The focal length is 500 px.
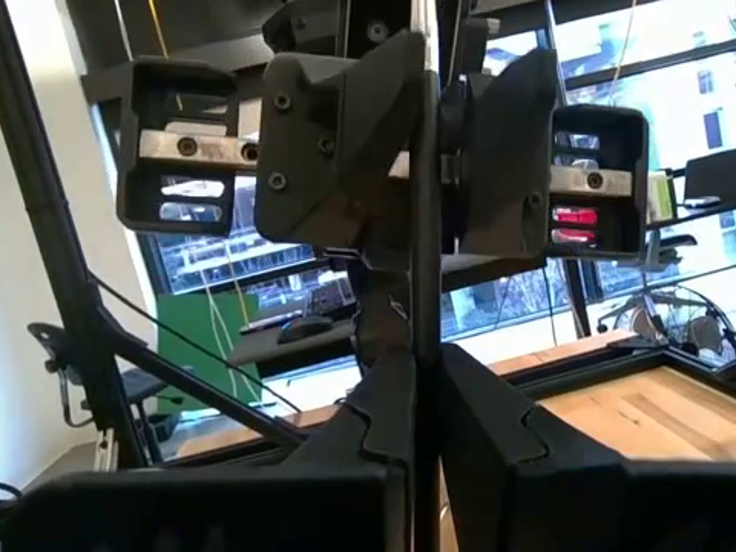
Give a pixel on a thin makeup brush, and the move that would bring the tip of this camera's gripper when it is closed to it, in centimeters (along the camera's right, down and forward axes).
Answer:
(420,230), offset (-0.3, -2.8, -0.5)

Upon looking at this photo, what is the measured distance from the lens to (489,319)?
3.498 metres

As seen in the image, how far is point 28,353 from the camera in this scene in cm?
288.6

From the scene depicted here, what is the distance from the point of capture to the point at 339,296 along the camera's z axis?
1257mm

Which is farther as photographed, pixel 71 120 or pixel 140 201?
pixel 71 120

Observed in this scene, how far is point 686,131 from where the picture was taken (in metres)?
3.428

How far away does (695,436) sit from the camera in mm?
489

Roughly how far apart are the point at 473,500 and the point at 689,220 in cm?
263.5

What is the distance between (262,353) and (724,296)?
11.439 feet

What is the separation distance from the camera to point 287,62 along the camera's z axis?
0.149m

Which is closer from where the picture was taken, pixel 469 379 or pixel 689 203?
pixel 469 379

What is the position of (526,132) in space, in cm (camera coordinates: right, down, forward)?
(3.6, -3.3, 11.2)

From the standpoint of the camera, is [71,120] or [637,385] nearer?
[637,385]

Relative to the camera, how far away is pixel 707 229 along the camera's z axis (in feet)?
10.936

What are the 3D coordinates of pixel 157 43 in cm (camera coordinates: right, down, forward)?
(-136.9, -151.1, 323.6)

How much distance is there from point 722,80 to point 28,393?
493.8 cm

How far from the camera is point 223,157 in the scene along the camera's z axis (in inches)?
6.30

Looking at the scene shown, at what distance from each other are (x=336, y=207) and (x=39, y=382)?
3.434 metres
